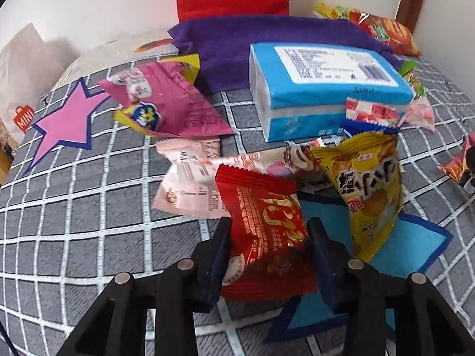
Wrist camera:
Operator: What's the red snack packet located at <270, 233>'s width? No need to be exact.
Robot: 38 mm
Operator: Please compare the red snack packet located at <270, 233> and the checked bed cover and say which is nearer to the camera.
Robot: the red snack packet
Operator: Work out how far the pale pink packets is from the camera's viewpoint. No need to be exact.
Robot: 138 mm
